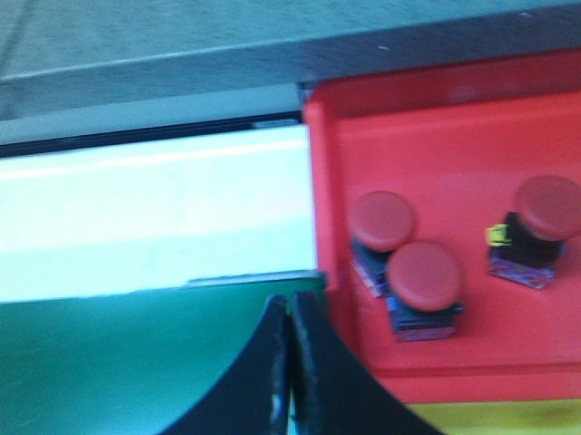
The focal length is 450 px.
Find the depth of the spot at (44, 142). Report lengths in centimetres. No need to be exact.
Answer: ~43 centimetres
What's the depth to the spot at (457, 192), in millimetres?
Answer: ~337 millimetres
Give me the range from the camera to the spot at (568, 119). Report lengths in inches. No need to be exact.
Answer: ~14 inches
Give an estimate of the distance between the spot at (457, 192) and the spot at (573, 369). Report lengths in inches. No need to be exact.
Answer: ~5 inches
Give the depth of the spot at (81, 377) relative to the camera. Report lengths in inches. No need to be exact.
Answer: ~9 inches
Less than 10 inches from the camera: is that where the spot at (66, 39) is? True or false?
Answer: false
